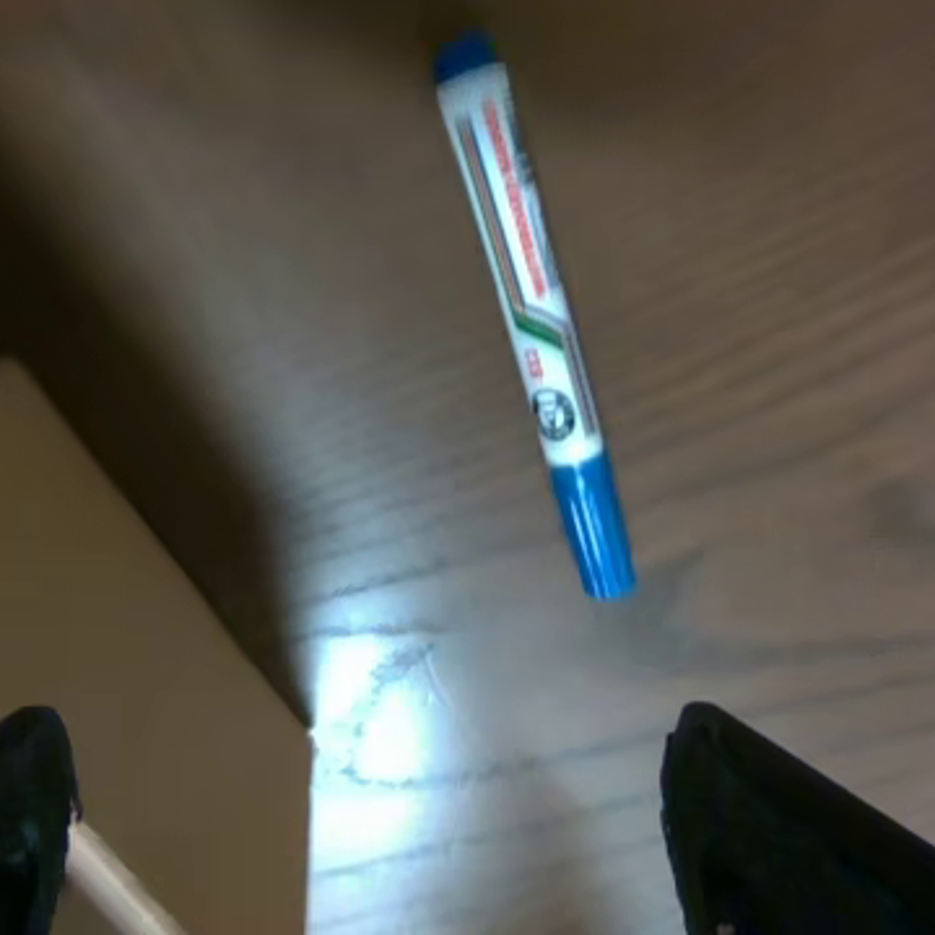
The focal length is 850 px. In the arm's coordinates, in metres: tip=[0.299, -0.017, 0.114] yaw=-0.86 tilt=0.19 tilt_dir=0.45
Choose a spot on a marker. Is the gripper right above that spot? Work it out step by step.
Marker: at (471, 81)
Where the gripper would land: (342, 473)
Offset right in the image ~ 0.029 m
Offset up in the image ~ 0.093 m
Image right, in the arm's axes = (cos(yaw), sin(yaw)) = (cos(-0.86), sin(-0.86)) = (0.652, -0.758)
Image up, in the arm's axes = (-sin(yaw), cos(yaw)) = (0.758, 0.652)
Move = offset right * image right + offset up * image up = 0.029 * (0.652, -0.758) + 0.093 * (0.758, 0.652) = (0.089, 0.039) m
New position = tip + move = (0.299, -0.017) + (0.089, 0.039) = (0.388, 0.022) m
Distance to move = sqrt(0.089**2 + 0.039**2) = 0.097 m
Lined up (within 0.02 m)? 0.097 >= 0.02, so no
